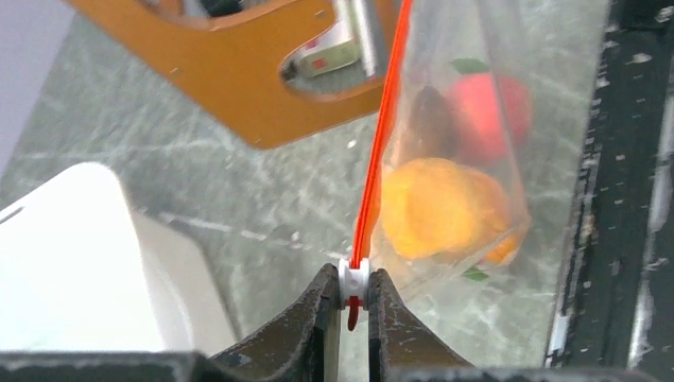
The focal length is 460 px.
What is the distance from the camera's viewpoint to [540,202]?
0.398 m

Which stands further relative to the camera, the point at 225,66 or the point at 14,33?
the point at 14,33

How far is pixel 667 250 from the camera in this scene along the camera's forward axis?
0.346 metres

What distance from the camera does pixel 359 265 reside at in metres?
0.133

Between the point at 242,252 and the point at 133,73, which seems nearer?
the point at 242,252

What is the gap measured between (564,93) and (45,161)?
0.633 m

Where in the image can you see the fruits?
[438,206]

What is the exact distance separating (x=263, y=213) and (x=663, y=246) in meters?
0.374

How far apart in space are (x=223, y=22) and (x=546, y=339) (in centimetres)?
35.5

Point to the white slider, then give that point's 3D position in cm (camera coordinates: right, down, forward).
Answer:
(352, 276), at (0.5, 2.5, 13.0)

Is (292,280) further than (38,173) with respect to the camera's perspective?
No

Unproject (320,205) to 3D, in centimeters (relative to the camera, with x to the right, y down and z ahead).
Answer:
(-1.6, 1.5, 47.3)

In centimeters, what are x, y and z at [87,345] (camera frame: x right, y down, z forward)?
(-27.2, 17.0, 51.3)

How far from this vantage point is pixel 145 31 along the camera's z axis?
338 millimetres

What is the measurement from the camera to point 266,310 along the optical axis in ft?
1.500

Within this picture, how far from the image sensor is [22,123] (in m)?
0.667

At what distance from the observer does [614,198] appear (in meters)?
0.376

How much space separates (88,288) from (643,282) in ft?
1.782

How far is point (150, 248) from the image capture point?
0.373 m
